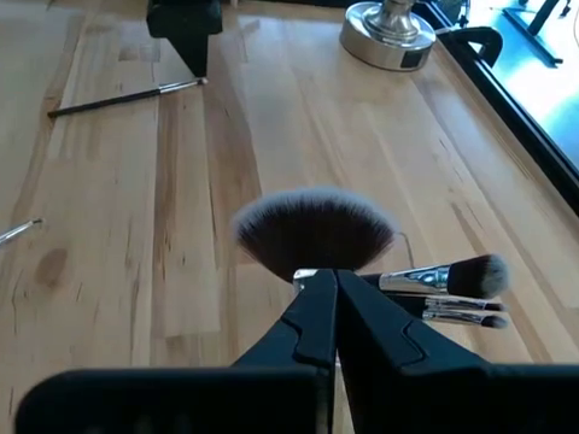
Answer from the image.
[request] Would you say the point at x=556, y=159 lies more than 200 mm from where the camera is?
(A) Yes
(B) No
[reply] A
[request] Tell me if the point at x=296, y=110 is beyond 200 mm from the camera.
(A) No
(B) Yes
[reply] B
[request] Next: the point at x=541, y=258 or the point at x=387, y=135, which is closer to the camera?
(A) the point at x=541, y=258
(B) the point at x=387, y=135
[reply] A
[request] Looking at this photo, what's the depth of the point at x=573, y=193?
(A) 395 mm
(B) 633 mm
(C) 246 mm
[reply] A
[request] Depth estimate for the point at x=389, y=39, please.
(A) 1081 mm
(B) 498 mm
[reply] B
[request] Measure how far the point at x=573, y=193 and the point at x=556, y=159 are from each other.
(A) 44 mm
(B) 11 mm
(C) 6 mm
(D) 22 mm
[reply] A
